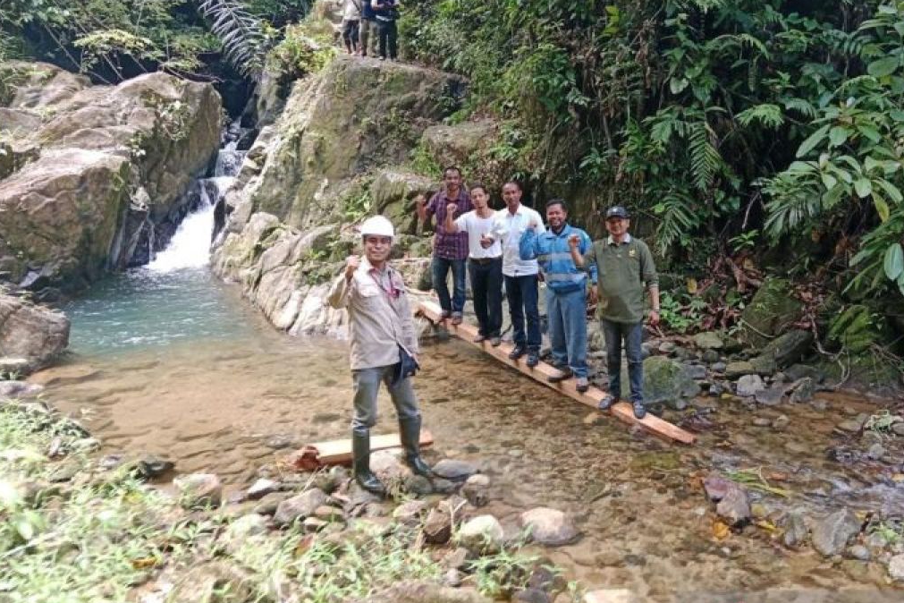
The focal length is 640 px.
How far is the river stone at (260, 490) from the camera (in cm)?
464.8
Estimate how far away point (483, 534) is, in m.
3.90
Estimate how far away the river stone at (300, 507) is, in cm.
425.8
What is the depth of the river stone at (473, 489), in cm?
469.9
